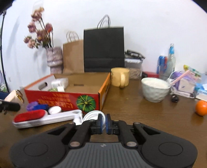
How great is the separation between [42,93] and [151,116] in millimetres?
359

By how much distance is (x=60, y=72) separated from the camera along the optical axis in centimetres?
71.0

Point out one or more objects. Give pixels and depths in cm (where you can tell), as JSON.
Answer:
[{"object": "brown wooden worktop", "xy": [136, 107], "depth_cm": 30.9}, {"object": "white round lid", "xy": [92, 115]}, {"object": "red-padded white lint brush", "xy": [42, 118], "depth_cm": 22.2}]

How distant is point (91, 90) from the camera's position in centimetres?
44.0

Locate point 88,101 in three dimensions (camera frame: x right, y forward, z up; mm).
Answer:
(-43, 260, -24)

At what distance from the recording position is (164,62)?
525 millimetres

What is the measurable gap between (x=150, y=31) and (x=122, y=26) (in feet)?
0.636

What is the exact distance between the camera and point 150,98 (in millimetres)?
323

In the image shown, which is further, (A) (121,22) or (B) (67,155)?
(A) (121,22)

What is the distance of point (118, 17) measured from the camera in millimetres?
507

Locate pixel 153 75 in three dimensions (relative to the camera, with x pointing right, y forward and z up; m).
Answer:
(0.310, 0.541, 0.114)

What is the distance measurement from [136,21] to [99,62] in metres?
0.398

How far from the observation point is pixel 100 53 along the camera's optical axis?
546 millimetres

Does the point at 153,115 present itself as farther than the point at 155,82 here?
No

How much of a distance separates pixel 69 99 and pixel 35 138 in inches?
8.75

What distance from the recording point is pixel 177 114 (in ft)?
0.820

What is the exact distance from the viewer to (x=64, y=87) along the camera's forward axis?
0.452 meters

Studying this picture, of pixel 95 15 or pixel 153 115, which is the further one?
pixel 95 15
